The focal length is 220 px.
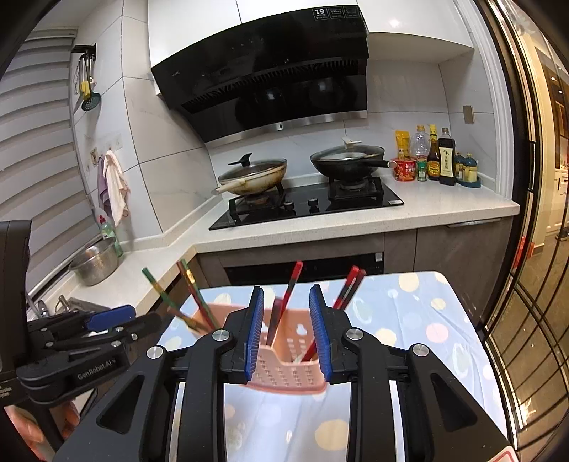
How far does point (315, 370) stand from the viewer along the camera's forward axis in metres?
0.250

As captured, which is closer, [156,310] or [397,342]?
[397,342]

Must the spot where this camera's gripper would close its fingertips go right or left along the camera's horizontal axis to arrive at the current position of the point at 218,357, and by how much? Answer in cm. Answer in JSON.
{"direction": "left", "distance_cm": 2.6}

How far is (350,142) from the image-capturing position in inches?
29.19

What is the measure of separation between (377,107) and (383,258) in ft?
2.663

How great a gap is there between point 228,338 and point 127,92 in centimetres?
97.9

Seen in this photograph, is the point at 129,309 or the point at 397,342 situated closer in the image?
the point at 129,309

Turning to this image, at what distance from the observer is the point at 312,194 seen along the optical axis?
97.7 cm

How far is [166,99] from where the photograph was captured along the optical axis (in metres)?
0.748

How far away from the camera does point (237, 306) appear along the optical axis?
11.92 inches

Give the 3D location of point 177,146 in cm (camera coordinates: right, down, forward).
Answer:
(-52.2, -44.3, 90.5)

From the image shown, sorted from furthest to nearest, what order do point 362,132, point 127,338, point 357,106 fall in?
point 362,132 → point 357,106 → point 127,338

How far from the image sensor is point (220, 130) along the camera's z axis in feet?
3.399

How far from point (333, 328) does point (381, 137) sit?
120.0 cm

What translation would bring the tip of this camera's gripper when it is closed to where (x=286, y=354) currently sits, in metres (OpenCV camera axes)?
(-0.001, 0.141, 0.178)

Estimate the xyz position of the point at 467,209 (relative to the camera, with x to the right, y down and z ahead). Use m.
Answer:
(0.627, -0.103, 0.566)

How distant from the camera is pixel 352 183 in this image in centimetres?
88.1

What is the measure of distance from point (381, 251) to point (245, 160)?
2.157 ft

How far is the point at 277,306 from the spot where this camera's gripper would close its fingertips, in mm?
157

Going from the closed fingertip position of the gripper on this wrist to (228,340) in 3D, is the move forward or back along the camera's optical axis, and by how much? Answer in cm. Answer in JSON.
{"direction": "back", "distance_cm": 5.4}

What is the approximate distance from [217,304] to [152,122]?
0.861 meters

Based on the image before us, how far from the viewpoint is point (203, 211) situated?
1.090m

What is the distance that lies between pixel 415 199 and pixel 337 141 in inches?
21.51

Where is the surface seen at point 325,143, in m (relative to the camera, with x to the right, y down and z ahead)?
(0.210, -0.508, 1.084)

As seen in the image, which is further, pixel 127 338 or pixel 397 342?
pixel 397 342

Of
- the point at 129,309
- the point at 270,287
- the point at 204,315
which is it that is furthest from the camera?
the point at 270,287

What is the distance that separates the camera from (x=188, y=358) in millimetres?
68
